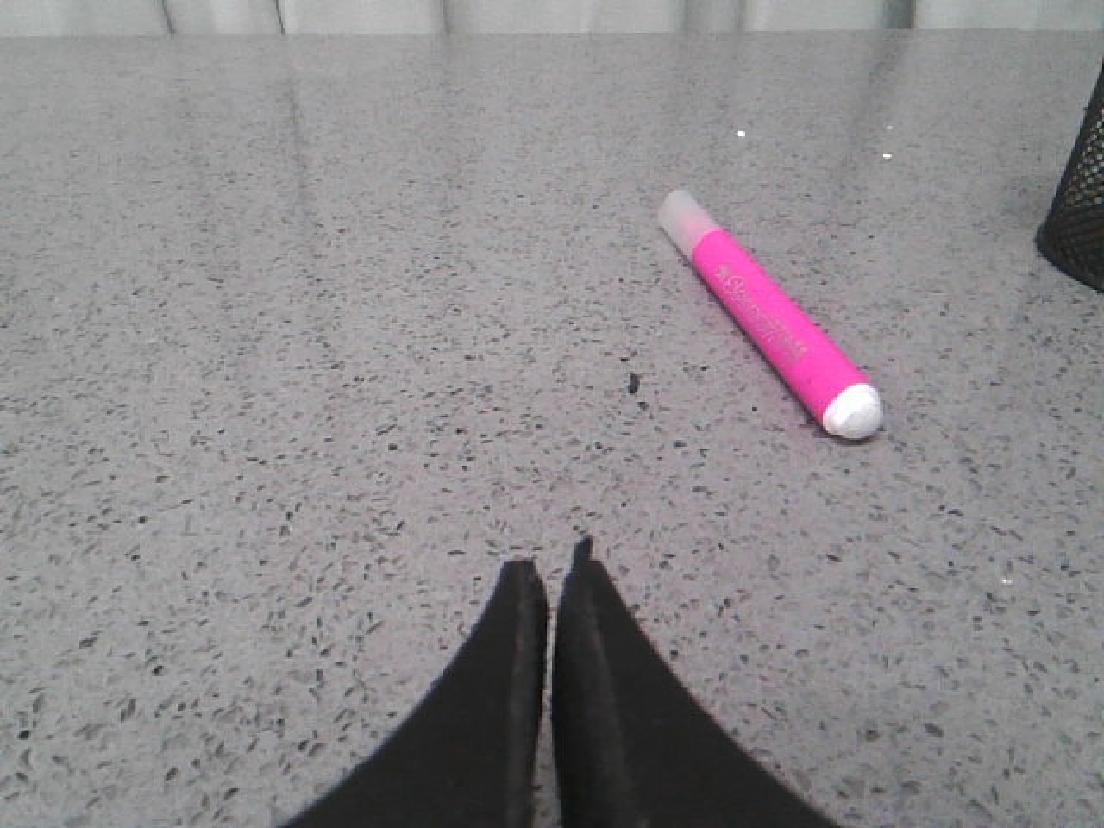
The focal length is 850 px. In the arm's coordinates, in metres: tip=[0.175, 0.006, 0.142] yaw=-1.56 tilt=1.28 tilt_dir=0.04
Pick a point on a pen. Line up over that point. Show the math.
Pen: pixel (830, 387)
Going straight down, the gripper lands at: (565, 793)
Error right in the picture: about 0.069 m
Error up in the picture: about 0.099 m
Picture right, in the arm's axes = (cos(yaw), sin(yaw)) = (cos(-1.56), sin(-1.56)) = (0.011, -1.000)
Picture up, in the arm's axes = (-sin(yaw), cos(yaw)) = (1.000, 0.011)
Move = error right * picture right + error up * picture up = 0.069 * (0.011, -1.000) + 0.099 * (1.000, 0.011) = (0.100, -0.068) m
Goal = tip + move = (0.175, 0.006) + (0.100, -0.068) = (0.275, -0.062) m
Length of the move = sqrt(0.100^2 + (-0.068)^2) = 0.121 m
Lined up before moving (within 0.02 m)? 0.121 >= 0.02, so no
